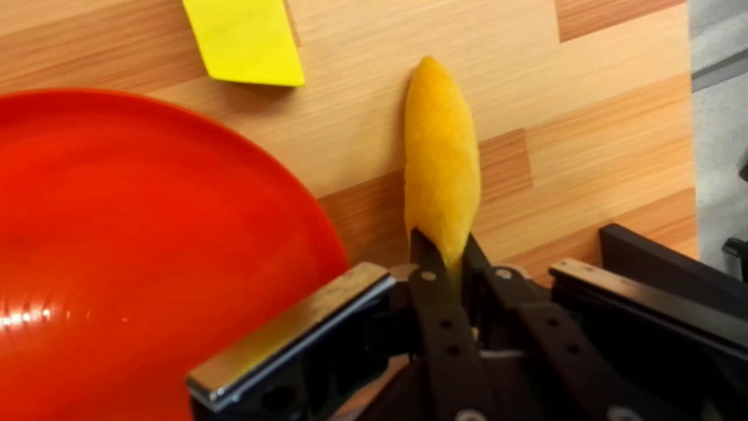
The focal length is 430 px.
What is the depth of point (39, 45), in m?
0.149
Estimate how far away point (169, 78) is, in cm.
15.7
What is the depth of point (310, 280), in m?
0.186
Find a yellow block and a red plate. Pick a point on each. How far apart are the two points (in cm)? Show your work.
Yellow block: at (240, 27), depth ≈ 12.3 cm
Red plate: at (170, 240), depth ≈ 17.1 cm
Difference in the image plane ≈ 7.7 cm
Depth difference = 17.1 - 12.3 = 4.8 cm
Straight-line distance = sqrt(difference in the image plane^2 + depth difference^2) = sqrt(7.7^2 + 4.8^2) = 9.1 cm
